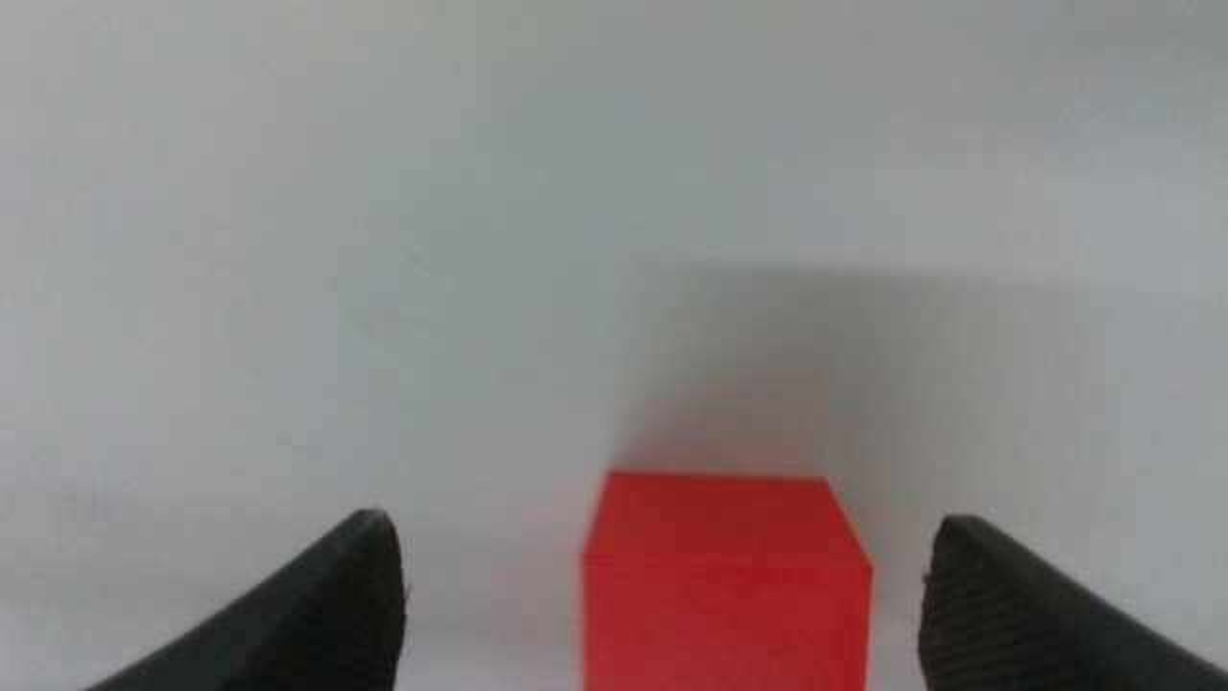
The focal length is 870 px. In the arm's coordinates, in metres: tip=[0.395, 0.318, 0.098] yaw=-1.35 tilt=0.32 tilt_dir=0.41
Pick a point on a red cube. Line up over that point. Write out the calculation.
Red cube: at (726, 565)
Spot straight below the gripper: (658, 523)
Gap right in the image ≈ 0.012 m
Gap up in the image ≈ -0.006 m
Image right, in the arm's axes = (cos(yaw), sin(yaw)) = (cos(-1.35), sin(-1.35)) = (0.219, -0.976)
Image up, in the arm's axes = (-sin(yaw), cos(yaw)) = (0.976, 0.219)
Move = gap right × image right + gap up × image up = 0.012 × (0.219, -0.976) + (-0.006) × (0.976, 0.219) = (-0.003, -0.013) m
Goal = tip + move = (0.395, 0.318) + (-0.003, -0.013) = (0.392, 0.305) m
Distance to move = √((-0.003)² + (-0.013)²) = 0.013 m
Lined up before moving (within 0.02 m)? 0.013 < 0.02, so yes
